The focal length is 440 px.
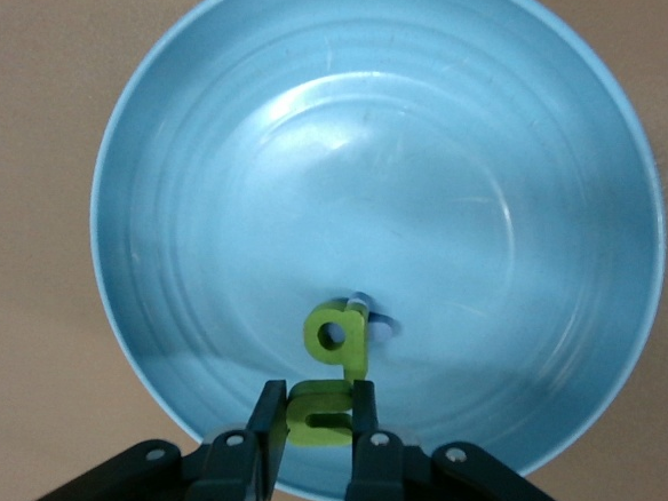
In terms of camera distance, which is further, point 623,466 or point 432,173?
point 623,466

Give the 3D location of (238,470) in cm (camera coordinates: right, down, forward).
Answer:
(-2.2, 5.0, 10.1)

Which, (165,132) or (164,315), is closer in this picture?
(165,132)

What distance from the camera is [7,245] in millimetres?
213

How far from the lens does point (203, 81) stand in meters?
0.158

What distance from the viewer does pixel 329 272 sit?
0.584ft

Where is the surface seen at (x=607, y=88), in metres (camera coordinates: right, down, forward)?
(0.078, -0.046, 0.124)

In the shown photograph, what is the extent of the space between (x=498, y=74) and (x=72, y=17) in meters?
0.164

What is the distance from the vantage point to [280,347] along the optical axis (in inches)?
7.52

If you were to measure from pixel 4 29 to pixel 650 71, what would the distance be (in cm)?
24.4

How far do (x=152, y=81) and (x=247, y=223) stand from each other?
6.0 centimetres

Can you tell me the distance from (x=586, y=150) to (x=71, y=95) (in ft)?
0.650

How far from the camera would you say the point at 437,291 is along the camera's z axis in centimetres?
17.2

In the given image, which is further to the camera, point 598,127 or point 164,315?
point 164,315

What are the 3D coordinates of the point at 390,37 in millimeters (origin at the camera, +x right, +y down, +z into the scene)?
(19, -71, 147)

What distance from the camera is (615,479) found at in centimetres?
18.4

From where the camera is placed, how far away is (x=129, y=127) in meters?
0.159

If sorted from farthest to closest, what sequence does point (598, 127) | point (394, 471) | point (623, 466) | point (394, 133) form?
1. point (623, 466)
2. point (394, 133)
3. point (598, 127)
4. point (394, 471)

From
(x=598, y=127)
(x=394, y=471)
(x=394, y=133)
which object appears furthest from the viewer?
(x=394, y=133)

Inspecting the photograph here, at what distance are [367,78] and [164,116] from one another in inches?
2.94

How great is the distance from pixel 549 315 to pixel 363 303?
0.229 ft

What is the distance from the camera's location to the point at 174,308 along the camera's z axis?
191 mm

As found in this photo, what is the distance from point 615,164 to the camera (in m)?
0.134
